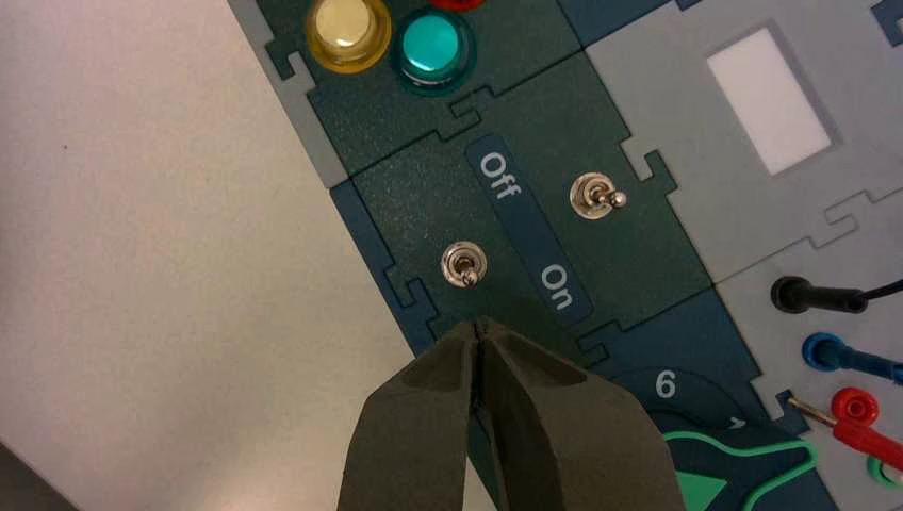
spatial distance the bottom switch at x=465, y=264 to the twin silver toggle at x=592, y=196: 2.0 inches.
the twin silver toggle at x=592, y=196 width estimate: 0.6 inches.
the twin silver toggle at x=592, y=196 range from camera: 6.4 inches.
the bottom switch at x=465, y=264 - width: 0.7 inches.
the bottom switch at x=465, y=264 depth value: 6.6 inches.
